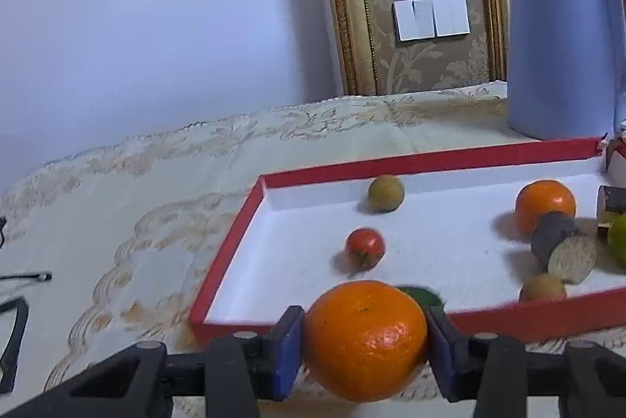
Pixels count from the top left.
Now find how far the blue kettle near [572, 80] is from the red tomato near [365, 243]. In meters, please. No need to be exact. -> Approximately 0.30 meters
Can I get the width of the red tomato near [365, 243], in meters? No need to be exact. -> Approximately 0.02 meters
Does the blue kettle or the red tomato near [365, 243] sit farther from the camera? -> The blue kettle
